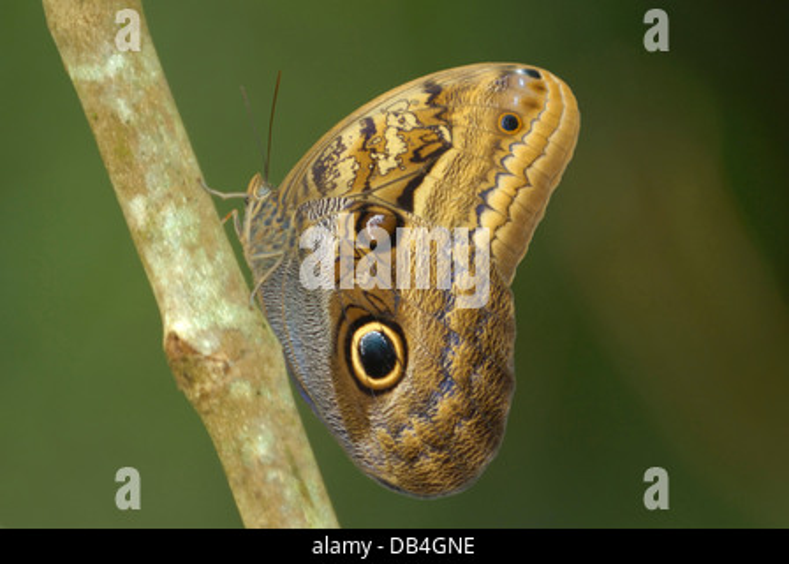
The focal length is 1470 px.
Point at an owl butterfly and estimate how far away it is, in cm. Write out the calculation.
Pixel: (383, 321)
Edge pixels: (361, 469), (460, 67)
Apparent size = √((460 - 361)² + (469 - 67)²) = 414 px
Real size ≈ 8.7 cm
Distance = focal length × real size / apparent size = 1470 × 8.7 / 414 = 30.9 cm
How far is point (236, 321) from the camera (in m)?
0.272
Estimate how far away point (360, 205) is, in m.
0.311
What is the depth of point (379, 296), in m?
0.312
